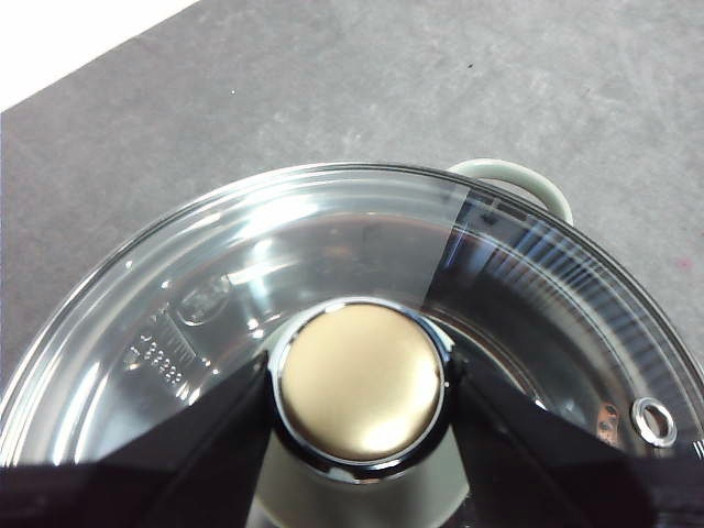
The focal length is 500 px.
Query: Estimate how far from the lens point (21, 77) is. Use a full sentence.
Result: Point (21, 77) has a depth from the camera of 44.8 centimetres.
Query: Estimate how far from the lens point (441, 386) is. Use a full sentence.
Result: Point (441, 386) has a depth from the camera of 10.8 centimetres.
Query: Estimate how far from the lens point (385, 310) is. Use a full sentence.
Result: Point (385, 310) has a depth from the camera of 11.6 centimetres.
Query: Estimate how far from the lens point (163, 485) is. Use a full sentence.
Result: Point (163, 485) has a depth from the camera of 6.9 centimetres.
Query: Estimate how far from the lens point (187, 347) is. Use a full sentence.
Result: Point (187, 347) has a depth from the camera of 21.4 centimetres.
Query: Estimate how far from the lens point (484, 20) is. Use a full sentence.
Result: Point (484, 20) has a depth from the camera of 51.8 centimetres.
